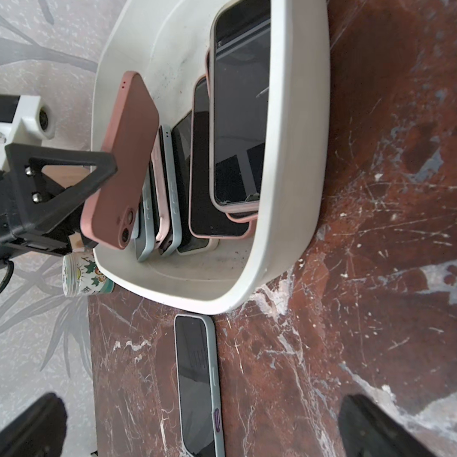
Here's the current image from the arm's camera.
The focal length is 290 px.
| the off-white storage box near <298, 158> forward distance from tips along the approach axis | 96mm. |
| lateral gap from the jaws to the off-white storage box near <298, 158> | Right 51mm. |
